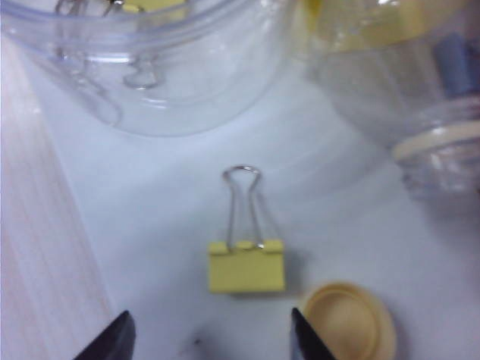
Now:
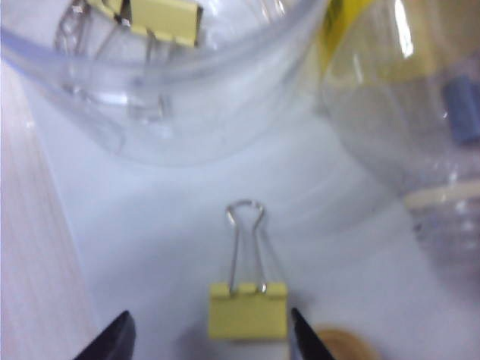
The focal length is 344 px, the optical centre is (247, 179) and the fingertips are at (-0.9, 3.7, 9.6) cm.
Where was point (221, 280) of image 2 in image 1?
[219, 239]
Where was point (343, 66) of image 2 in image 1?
[327, 27]
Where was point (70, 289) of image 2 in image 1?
[81, 262]
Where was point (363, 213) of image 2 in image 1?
[357, 171]
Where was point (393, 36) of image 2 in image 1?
out of view
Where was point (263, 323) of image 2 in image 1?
[261, 276]
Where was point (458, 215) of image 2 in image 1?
[444, 160]
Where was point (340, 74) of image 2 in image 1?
[326, 38]
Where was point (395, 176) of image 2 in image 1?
[384, 132]
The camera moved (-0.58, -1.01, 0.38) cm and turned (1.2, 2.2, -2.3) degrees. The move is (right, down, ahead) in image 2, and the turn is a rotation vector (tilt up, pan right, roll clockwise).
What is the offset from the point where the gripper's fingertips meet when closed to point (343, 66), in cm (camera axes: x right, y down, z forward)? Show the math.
Same point in image 1: (327, 27)
Lens distortion: small
With the camera's turn undone = (327, 27) rotated by (-1.2, -2.2, 2.3) degrees = (318, 40)
Parallax in y = 40 - 66 = -26 px
Pixels from centre = 40 - 179 = -139 px
Depth = (focal length · move down - pixels from centre · move ahead) / parallax = (344 · (-1.01) - (-139) · 0.38) / (-26) = (-347.44 - (-52.82)) / (-26) = -294.62 / (-26) = 11.3 cm
Right of the camera = (x - centre x) · depth / focal length = (343 - 247) · 11.3 / 344 = 3.2 cm
Down from the camera = (y - centre y) · depth / focal length = (66 - 179) · 11.3 / 344 = -3.7 cm
From the fingertips = (right, down, depth) - fingertips = (3.2, -3.7, 11.3) - (-0.9, 3.7, 9.6) = (4.1, -7.4, 1.7) cm
Would the fingertips close on that exact spot? no
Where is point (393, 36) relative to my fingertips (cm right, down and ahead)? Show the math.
Same point in image 1: out of view, so can't triangulate
Depth by eye ≈ 9.6 cm
Right of the camera = (x - centre x) · depth / focal length = (393 - 247) · 9.6 / 344 = 4.1 cm
Down from the camera = (y - centre y) · depth / focal length = (36 - 179) · 9.6 / 344 = -4.0 cm
From the fingertips = (right, down, depth) - fingertips = (4.1, -4.0, 9.6) - (-0.9, 3.7, 9.6) = (5.0, -7.7, 0.0) cm
Would the fingertips close on that exact spot? no
